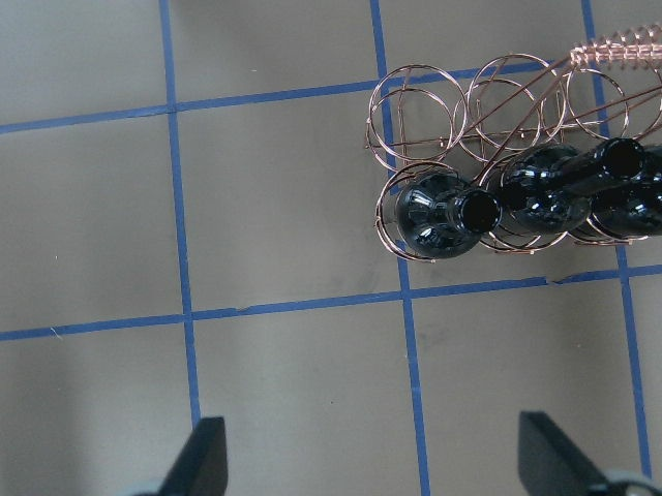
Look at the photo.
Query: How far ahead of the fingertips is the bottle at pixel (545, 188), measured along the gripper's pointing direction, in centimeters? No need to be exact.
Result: 20 centimeters.
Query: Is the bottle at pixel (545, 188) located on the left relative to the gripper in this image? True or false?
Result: False.
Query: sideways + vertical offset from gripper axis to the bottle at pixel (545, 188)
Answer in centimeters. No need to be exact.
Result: Right 14 centimeters, then up 8 centimeters.
